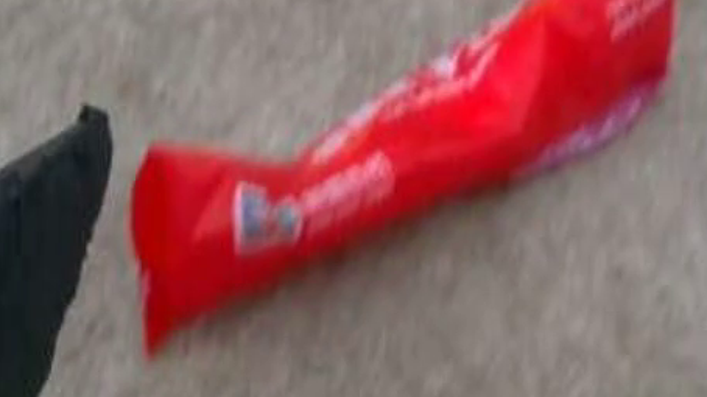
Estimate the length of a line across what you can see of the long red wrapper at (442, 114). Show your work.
Real size ≈ 21.0 cm
Opposite edges: (137, 256), (673, 8)
Size in the image = √((673 − 137)² + (256 − 8)²) = 591 px
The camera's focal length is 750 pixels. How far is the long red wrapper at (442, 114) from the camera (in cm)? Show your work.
Distance = focal length × real size / size in the image = 750 × 21.0 / 591 = 26.6 cm
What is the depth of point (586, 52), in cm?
27.9
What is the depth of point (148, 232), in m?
0.223
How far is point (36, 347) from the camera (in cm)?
9.8
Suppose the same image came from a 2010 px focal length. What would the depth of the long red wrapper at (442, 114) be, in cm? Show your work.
Distance = focal length × real size / size in the image = 2010 × 21.0 / 591 = 71.4 cm
